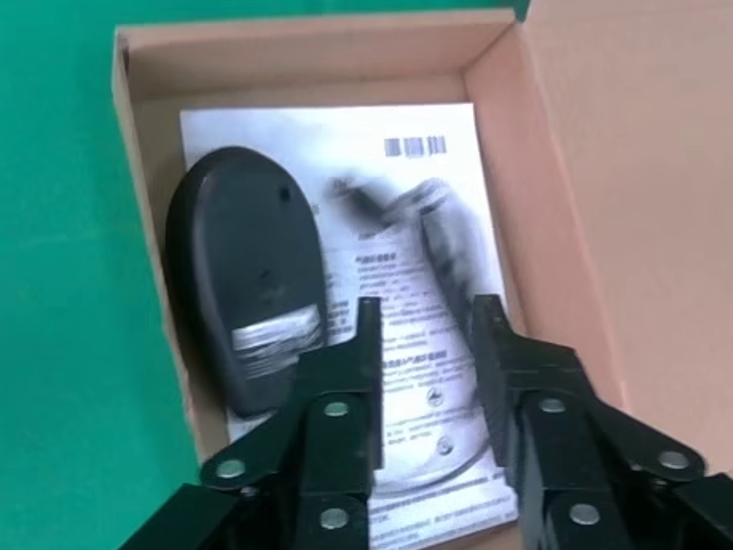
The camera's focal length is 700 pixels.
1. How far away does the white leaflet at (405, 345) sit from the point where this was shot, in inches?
Around 12.5 in.
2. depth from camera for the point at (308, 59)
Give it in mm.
Around 297 mm.
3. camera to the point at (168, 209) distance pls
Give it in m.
Around 0.279 m.
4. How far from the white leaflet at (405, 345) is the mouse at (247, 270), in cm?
Around 8.8 cm.
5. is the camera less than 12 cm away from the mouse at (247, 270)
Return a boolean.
False
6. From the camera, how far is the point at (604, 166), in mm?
Around 310 mm.
